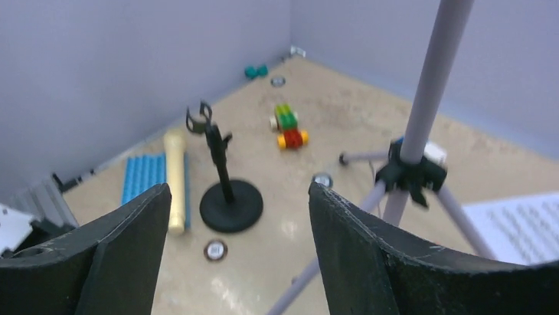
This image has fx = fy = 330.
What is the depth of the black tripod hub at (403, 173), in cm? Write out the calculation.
Physical size ~ 5.3 cm
Edges: (386, 163), (435, 192)
Apparent size = sqrt((435 - 386)**2 + (192 - 163)**2) = 57 px
Distance from the camera = focal length * physical size / apparent size = 330 * 5.3 / 57 = 30.7 cm
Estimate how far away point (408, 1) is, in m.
0.680
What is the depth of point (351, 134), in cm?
70.0
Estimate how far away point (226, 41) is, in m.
0.848
